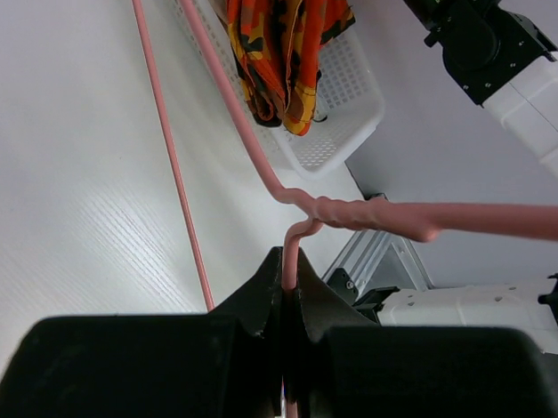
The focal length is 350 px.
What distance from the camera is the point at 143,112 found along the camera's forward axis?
428 mm

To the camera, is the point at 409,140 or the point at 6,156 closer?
the point at 6,156

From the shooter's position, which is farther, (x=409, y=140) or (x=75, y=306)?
(x=409, y=140)

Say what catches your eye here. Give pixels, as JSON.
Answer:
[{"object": "wire", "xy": [369, 213]}]

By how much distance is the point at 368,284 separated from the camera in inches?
26.43

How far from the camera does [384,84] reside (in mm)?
592

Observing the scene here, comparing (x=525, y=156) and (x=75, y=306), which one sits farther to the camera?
(x=525, y=156)

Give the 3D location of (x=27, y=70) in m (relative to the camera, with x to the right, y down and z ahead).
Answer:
(-0.256, -0.141, 0.355)

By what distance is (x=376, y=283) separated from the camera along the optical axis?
0.69 metres

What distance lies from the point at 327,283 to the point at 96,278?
0.36m

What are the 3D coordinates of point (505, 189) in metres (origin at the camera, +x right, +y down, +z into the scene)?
(0.385, -0.032, 0.579)

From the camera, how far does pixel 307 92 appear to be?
441 mm

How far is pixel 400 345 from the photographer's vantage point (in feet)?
0.11

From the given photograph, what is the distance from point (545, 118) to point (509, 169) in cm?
32.6

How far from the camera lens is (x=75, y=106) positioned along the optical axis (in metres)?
0.38

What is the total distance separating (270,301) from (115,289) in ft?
1.15

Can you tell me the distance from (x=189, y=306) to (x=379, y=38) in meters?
0.49

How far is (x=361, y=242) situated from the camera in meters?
0.67
